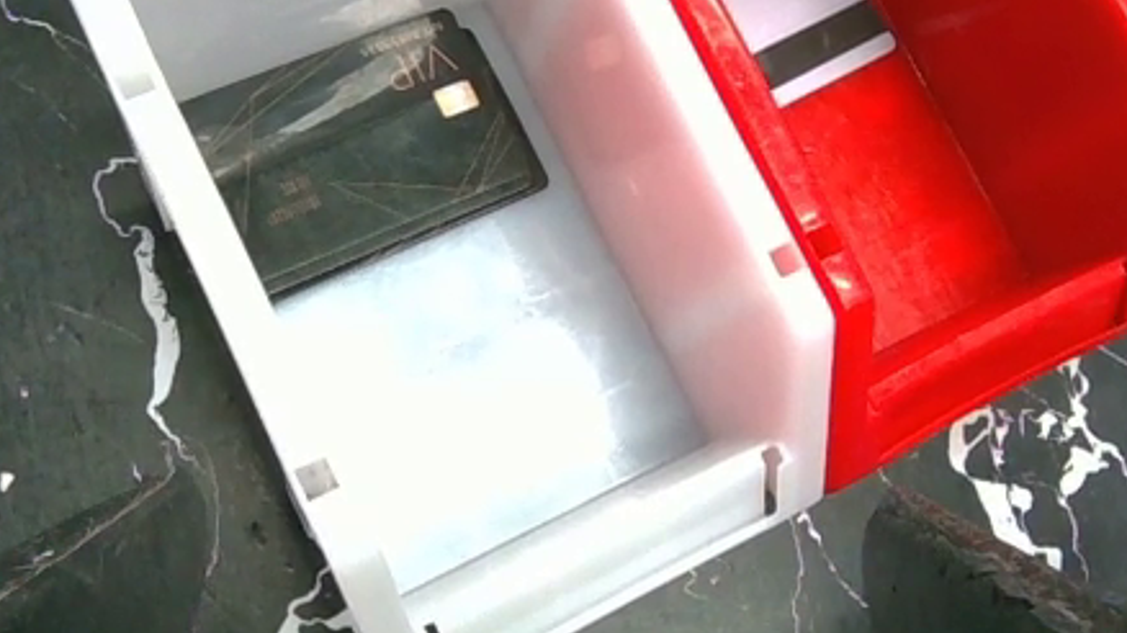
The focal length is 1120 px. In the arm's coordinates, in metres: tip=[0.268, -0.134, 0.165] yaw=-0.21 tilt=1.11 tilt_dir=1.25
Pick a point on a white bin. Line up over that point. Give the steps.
White bin: pixel (536, 392)
Where the gripper would land: (410, 560)
Error right in the image ≈ 0.034 m
Error up in the image ≈ 0.047 m
Image right, in the arm's axes = (cos(yaw), sin(yaw)) = (cos(-0.21), sin(-0.21)) = (0.978, -0.208)
Image up, in the arm's axes = (-sin(yaw), cos(yaw)) = (0.208, 0.978)
Move = error right × image right + error up × image up = 0.034 × (0.978, -0.208) + 0.047 × (0.208, 0.978) = (0.043, 0.039) m
Target = tip + move = (0.268, -0.134) + (0.043, 0.039) = (0.311, -0.095) m
Distance to move = √(0.043² + 0.039²) = 0.058 m
Lined up already (within 0.02 m)? 0.058 ≥ 0.02, so no
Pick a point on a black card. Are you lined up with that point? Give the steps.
Black card: pixel (361, 142)
Where the gripper would land: (410, 560)
Error right in the image ≈ -0.017 m
Error up in the image ≈ 0.113 m
Image right, in the arm's axes = (cos(yaw), sin(yaw)) = (cos(-0.21), sin(-0.21)) = (0.978, -0.208)
Image up, in the arm's axes = (-sin(yaw), cos(yaw)) = (0.208, 0.978)
Move = error right × image right + error up × image up = -0.017 × (0.978, -0.208) + 0.113 × (0.208, 0.978) = (0.007, 0.114) m
Target = tip + move = (0.268, -0.134) + (0.007, 0.114) = (0.275, -0.020) m
Distance to move = √(0.007² + 0.114²) = 0.114 m
Lined up (within 0.02 m)? 0.114 ≥ 0.02, so no
